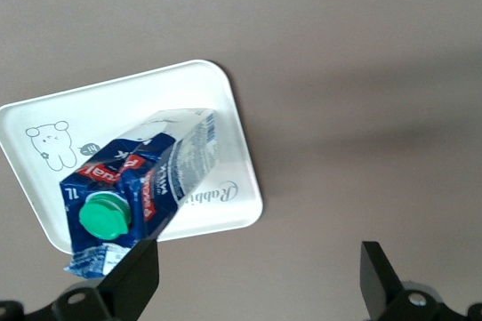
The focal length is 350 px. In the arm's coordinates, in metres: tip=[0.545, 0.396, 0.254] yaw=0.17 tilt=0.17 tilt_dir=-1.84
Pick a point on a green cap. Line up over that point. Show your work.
Green cap: at (104, 216)
Spot straight below the gripper: (290, 116)
Error right in the image ~ -0.116 m
Error up in the image ~ -0.021 m
Image right, in the arm's axes = (cos(yaw), sin(yaw)) = (cos(0.17), sin(0.17)) = (0.986, 0.169)
Image up, in the arm's axes = (-sin(yaw), cos(yaw)) = (-0.169, 0.986)
Move = error right * image right + error up * image up = -0.116 * (0.986, 0.169) + (-0.021) * (-0.169, 0.986) = (-0.111, -0.040) m
Goal = tip + move = (0.545, 0.396) + (-0.111, -0.040) = (0.434, 0.356) m
Distance to move = sqrt((-0.111)**2 + (-0.040)**2) = 0.118 m
Lined up before moving (within 0.02 m)? 0.118 >= 0.02, so no
